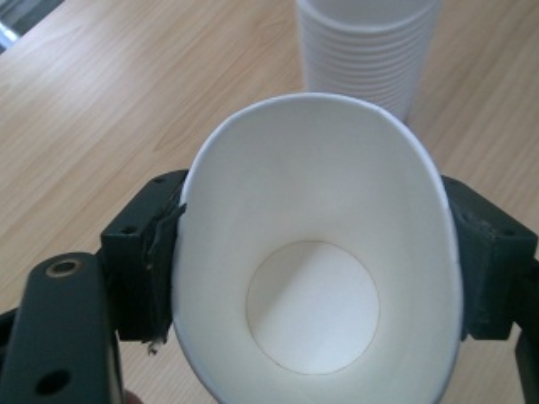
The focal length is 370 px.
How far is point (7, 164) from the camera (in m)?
0.290
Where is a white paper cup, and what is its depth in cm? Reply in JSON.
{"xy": [317, 278], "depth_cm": 14.0}
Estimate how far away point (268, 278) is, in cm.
14.4
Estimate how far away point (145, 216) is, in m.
0.079
